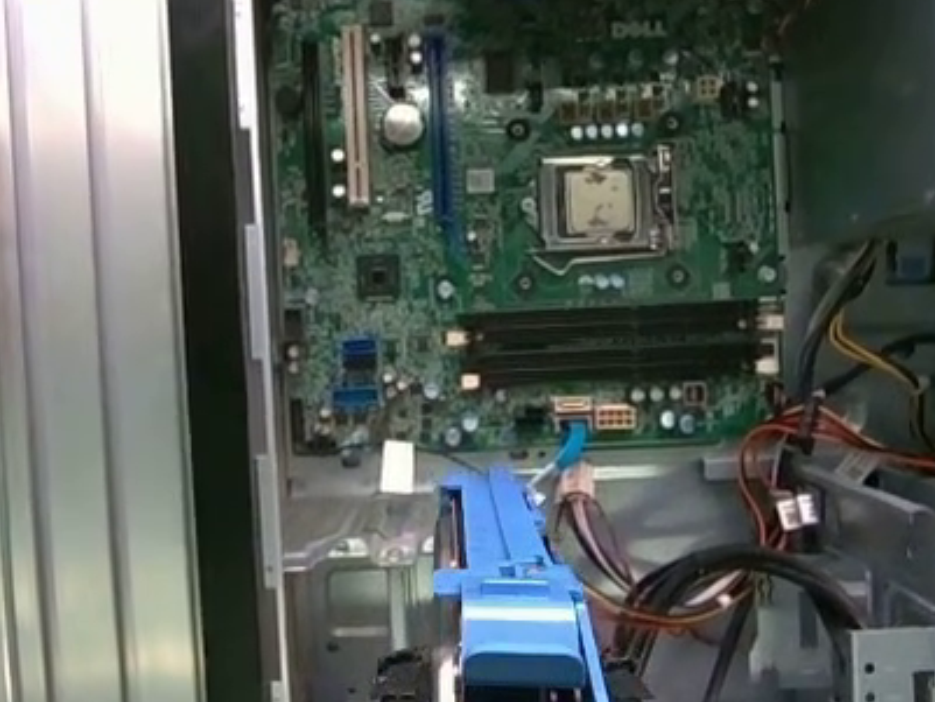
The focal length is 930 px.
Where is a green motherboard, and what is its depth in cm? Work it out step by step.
Position in the image: (530, 241)
Edges: (518, 1), (535, 444)
Apparent span = √((535 - 518)² + (444 - 1)²) = 443 px
Physical span ≈ 21.9 cm
Distance from the camera = focal length · physical span / apparent span = 930 · 21.9 / 443 = 46.0 cm
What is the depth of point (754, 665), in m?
0.42
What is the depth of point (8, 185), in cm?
47.9
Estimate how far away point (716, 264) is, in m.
0.46
